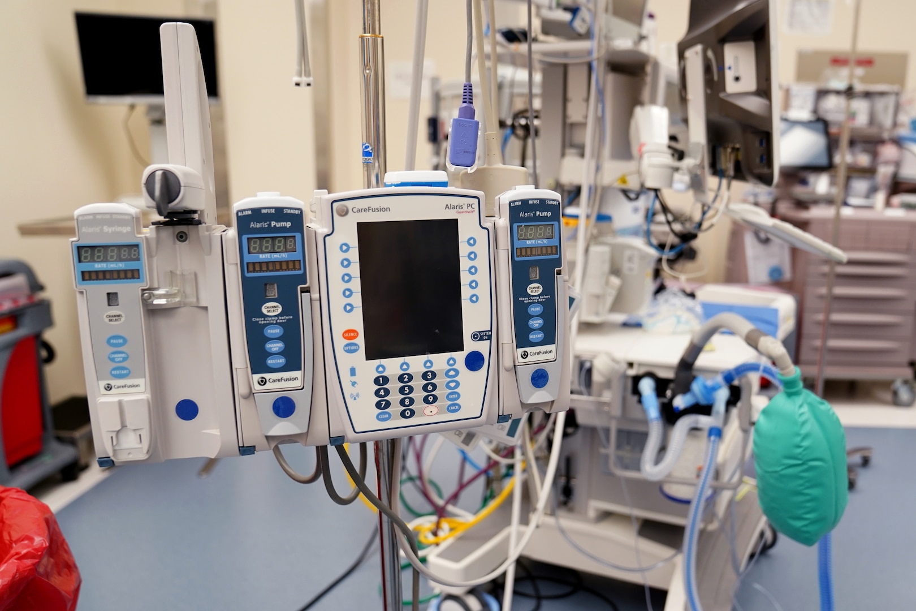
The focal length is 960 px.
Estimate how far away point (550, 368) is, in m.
1.08
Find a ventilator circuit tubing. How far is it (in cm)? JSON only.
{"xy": [659, 434], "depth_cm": 147.4}
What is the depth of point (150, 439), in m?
1.00
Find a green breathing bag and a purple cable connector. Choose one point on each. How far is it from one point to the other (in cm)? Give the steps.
Green breathing bag: at (800, 463), depth ≈ 132.0 cm
Purple cable connector: at (465, 132), depth ≈ 114.1 cm
Gap across the image ≈ 62.7 cm
Depth gap = 132.0 - 114.1 = 17.9 cm
Distance = √(gap across the image² + depth gap²) = √(62.7² + 17.9²) = 65.2 cm
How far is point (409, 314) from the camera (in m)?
1.04
